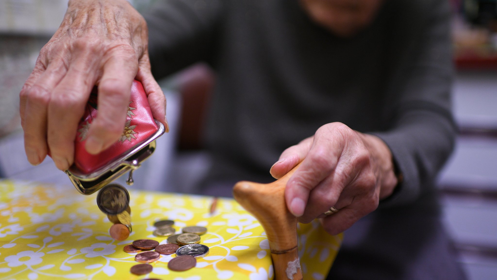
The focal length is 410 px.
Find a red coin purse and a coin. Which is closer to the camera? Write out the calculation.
Red coin purse: pixel (120, 150), depth ~ 28.6 cm
Coin: pixel (112, 199), depth ~ 31.7 cm
Comparison: 28.6 < 31.7
Closer: red coin purse
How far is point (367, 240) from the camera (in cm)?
44.4
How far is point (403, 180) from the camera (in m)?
0.381
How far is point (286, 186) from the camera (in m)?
0.271
